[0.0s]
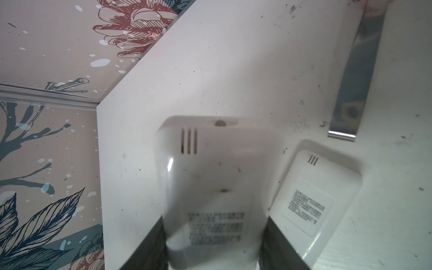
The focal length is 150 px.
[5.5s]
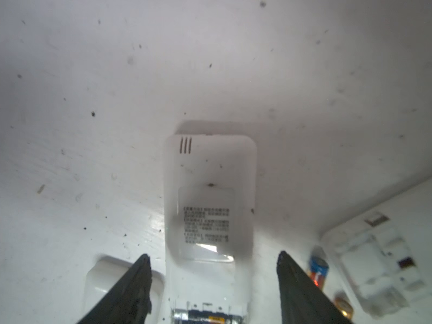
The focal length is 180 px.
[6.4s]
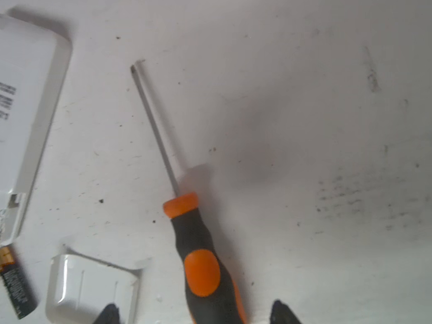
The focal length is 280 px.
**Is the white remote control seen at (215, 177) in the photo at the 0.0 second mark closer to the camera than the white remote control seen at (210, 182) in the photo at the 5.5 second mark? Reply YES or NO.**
YES

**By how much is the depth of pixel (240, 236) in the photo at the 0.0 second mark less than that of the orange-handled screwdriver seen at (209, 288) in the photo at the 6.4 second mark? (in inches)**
2.4 inches

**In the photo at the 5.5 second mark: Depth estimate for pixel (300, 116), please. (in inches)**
4.1 inches

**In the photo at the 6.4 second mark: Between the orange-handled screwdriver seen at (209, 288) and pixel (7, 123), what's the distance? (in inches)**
5.6 inches

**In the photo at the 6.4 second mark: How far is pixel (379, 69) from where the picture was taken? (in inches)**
5.4 inches

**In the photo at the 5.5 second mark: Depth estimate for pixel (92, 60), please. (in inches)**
4.3 inches

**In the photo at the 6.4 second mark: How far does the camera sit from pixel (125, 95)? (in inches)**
6.3 inches

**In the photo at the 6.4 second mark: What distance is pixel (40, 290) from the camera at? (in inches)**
6.8 inches

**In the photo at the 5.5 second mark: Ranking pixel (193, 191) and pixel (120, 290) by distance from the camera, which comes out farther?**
Pixel (193, 191)

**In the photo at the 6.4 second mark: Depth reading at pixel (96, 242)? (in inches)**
6.5 inches

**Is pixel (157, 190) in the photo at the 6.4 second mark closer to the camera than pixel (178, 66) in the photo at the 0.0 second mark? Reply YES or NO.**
YES

